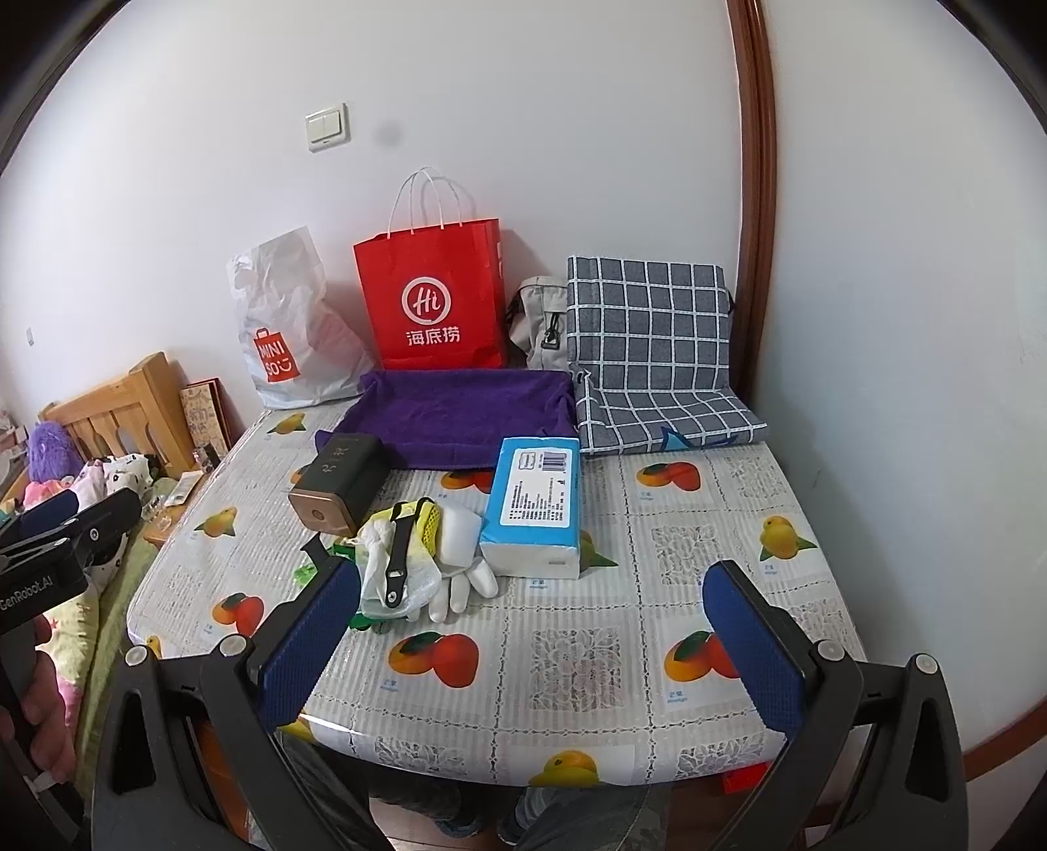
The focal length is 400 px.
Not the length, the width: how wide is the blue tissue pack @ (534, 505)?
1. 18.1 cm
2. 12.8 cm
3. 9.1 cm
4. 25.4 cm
3
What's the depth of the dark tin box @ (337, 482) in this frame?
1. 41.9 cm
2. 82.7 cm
1
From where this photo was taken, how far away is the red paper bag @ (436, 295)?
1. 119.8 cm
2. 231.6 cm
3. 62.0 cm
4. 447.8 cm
3
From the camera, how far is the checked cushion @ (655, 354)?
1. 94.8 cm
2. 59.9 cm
2
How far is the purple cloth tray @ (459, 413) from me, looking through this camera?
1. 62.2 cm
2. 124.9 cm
1
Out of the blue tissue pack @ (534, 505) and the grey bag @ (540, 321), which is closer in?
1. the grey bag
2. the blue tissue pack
2
